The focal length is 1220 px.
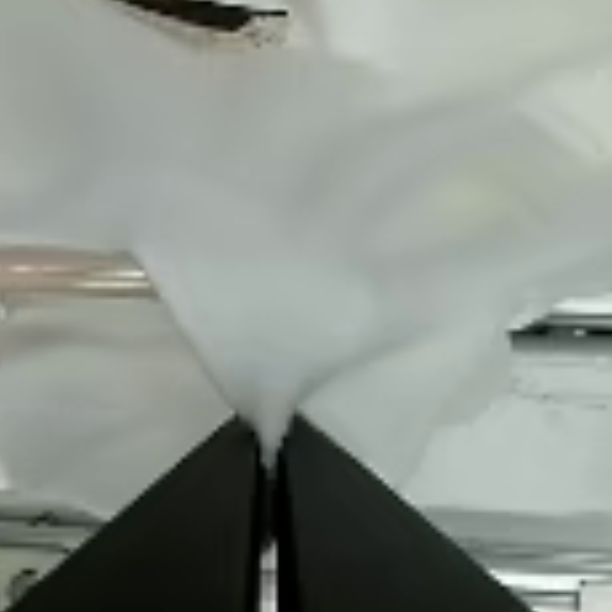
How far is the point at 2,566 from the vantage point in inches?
18.80

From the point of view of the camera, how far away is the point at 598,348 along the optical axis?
417 millimetres

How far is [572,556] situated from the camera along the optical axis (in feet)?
1.444

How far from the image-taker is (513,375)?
424 mm

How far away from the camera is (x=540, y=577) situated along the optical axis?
0.444m

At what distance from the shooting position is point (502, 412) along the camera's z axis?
1.409 ft

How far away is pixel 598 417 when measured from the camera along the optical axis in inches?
16.70

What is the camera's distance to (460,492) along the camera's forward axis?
0.441 m

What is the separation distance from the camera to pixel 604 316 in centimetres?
41.2

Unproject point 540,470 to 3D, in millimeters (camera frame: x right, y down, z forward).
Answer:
(82, 58, 433)

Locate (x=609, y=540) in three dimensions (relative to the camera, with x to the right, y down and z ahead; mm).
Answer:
(107, 83, 436)
